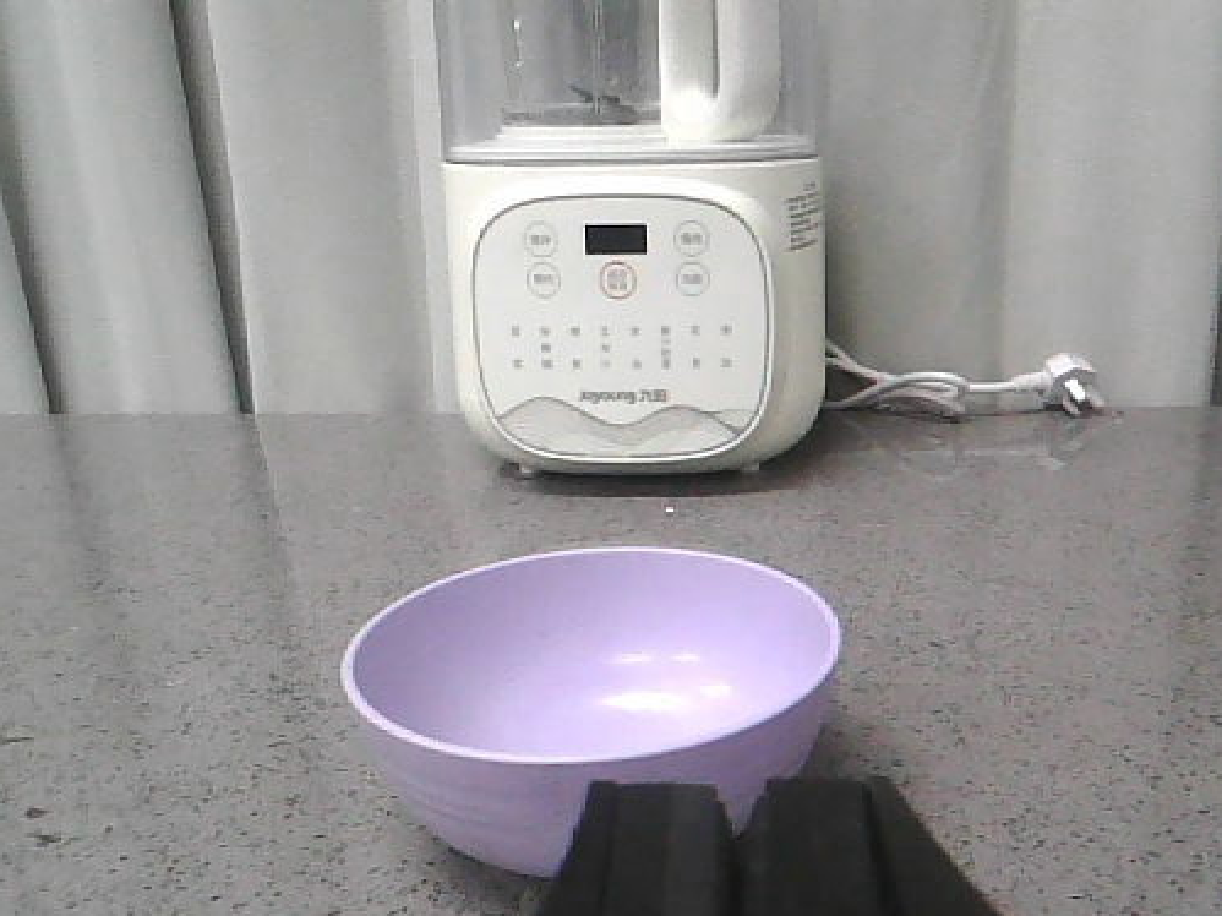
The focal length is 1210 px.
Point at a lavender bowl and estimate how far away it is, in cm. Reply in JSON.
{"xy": [530, 679], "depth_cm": 37.9}
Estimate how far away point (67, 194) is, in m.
0.800
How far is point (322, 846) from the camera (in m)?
0.345
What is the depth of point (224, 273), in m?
0.811
